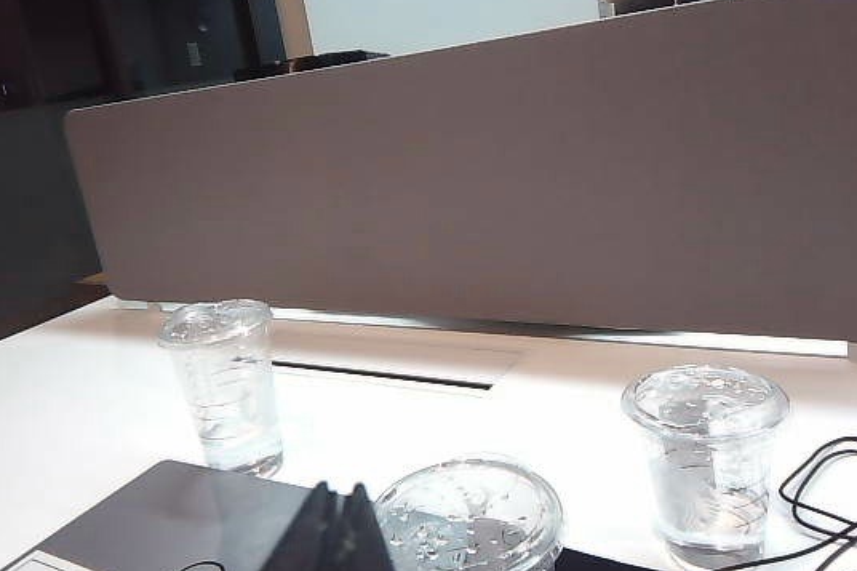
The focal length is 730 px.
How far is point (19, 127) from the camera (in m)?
3.466
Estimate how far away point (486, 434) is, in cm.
65.1
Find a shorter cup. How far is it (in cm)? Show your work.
Position in the image: (705, 458)
Opposite edges: (688, 549), (709, 365)
Apparent size = √((709 - 688)² + (549 - 365)²) = 185 px
True size ≈ 11.2 cm
Distance = focal length × true size / apparent size = 730 × 11.2 / 185 = 44.2 cm
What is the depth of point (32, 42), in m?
3.528
